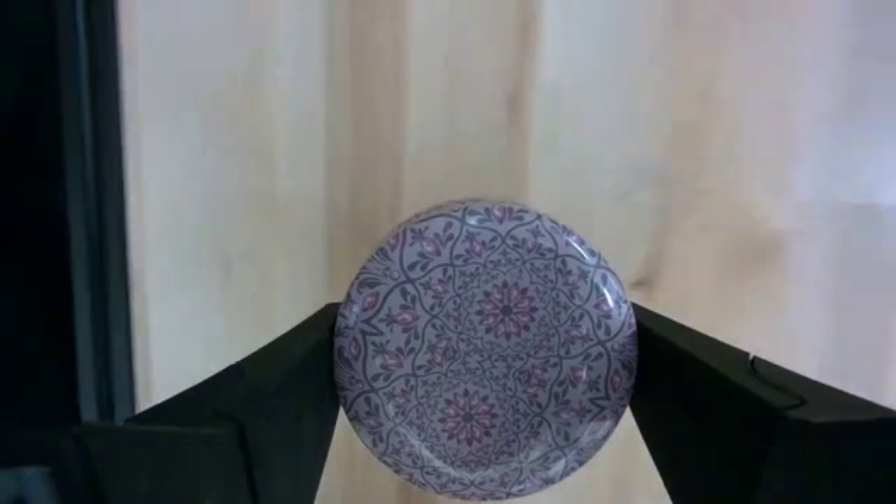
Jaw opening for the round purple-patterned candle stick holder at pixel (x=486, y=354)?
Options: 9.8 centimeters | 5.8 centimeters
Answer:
5.8 centimeters
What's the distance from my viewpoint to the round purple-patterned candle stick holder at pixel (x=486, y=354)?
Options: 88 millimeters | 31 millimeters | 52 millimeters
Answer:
88 millimeters
